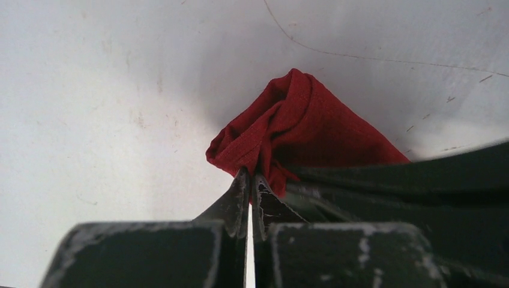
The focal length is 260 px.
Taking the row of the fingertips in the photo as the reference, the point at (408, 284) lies below it.
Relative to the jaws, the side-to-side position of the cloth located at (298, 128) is 2.4 centimeters right.
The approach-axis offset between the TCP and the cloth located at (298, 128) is 1.1 centimeters.
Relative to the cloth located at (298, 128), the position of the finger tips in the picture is lower.
